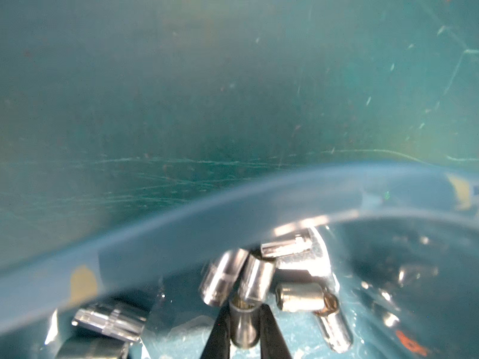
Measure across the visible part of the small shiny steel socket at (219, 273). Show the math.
Physical span ≈ 1.2 cm
Endpoints: (208, 268), (235, 281)
Span in the image = √((235 - 208)² + (281 - 268)²) = 30 px
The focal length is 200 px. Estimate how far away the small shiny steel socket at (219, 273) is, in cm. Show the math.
Depth = focal length × physical span / span in the image = 200 × 1.2 / 30 = 8.0 cm
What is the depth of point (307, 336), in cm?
9.8
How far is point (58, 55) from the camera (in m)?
0.067
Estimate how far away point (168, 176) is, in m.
0.079
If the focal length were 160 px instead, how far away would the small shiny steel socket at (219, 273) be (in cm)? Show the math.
Depth = focal length × physical span / span in the image = 160 × 1.2 / 30 = 6.4 cm
